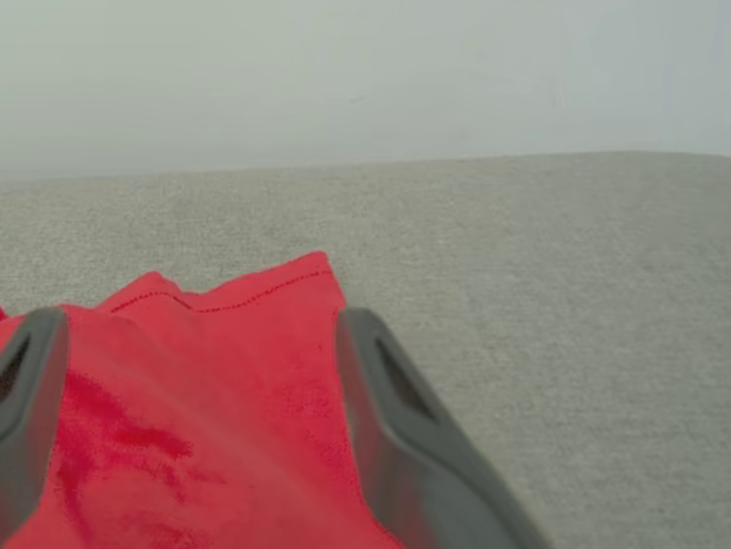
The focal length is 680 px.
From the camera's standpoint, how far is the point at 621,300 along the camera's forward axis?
1.153 feet

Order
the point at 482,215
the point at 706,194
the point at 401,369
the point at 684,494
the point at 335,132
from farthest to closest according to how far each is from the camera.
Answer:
1. the point at 335,132
2. the point at 706,194
3. the point at 482,215
4. the point at 684,494
5. the point at 401,369

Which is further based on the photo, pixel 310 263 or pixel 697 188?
pixel 697 188

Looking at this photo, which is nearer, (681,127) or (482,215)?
(482,215)

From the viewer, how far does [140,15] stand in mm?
530

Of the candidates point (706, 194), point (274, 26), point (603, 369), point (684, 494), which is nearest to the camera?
point (684, 494)

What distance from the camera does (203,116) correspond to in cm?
58.8

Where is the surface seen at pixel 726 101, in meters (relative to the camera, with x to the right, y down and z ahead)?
(0.298, -0.147, 0.661)

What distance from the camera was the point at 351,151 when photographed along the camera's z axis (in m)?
0.631

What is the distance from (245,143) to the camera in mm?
609

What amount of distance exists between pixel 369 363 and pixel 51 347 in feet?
0.151

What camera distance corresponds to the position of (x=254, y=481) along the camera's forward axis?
0.637 feet

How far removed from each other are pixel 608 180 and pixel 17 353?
42.3 centimetres

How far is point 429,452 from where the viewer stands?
0.084 meters

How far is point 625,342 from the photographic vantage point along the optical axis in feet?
1.070

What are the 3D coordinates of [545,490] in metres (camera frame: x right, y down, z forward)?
(0.061, 0.076, 0.258)

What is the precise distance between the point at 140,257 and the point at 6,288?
73 millimetres

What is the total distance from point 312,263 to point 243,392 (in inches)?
3.49

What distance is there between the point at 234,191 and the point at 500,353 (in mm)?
200

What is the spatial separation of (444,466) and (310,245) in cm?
29.2

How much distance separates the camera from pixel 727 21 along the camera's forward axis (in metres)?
0.620

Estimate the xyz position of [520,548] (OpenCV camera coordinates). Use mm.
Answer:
(15, 28, 74)

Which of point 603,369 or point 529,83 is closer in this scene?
point 603,369
